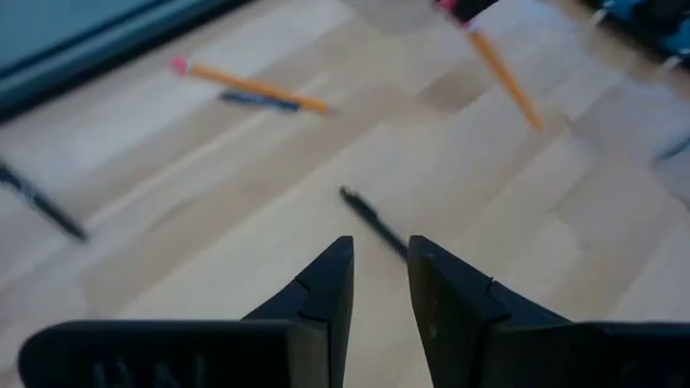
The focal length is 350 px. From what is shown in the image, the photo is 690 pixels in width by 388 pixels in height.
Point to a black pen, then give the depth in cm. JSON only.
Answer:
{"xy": [372, 220], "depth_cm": 33.0}

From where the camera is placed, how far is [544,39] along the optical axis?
458 mm

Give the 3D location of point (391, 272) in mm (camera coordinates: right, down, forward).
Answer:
(39, 68, 314)

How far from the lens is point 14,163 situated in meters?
0.335

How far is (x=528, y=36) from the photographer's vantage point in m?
0.458

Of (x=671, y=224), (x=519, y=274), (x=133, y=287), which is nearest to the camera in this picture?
(x=133, y=287)

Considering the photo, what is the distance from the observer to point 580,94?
16.56 inches

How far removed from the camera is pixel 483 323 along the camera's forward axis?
5.9cm

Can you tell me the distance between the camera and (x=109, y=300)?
0.289 metres

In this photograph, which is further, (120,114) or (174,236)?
(120,114)

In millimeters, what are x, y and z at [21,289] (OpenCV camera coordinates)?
(-273, 77, 289)

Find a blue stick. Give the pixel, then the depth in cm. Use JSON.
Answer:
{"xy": [260, 102], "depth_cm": 38.2}

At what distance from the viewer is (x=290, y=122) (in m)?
0.376

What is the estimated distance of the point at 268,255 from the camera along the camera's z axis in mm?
314

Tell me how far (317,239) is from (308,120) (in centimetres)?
13.6

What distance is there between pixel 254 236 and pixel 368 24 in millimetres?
309

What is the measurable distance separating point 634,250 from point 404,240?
22.8 centimetres

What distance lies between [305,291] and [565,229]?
0.354 meters

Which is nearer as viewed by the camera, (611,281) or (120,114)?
(611,281)
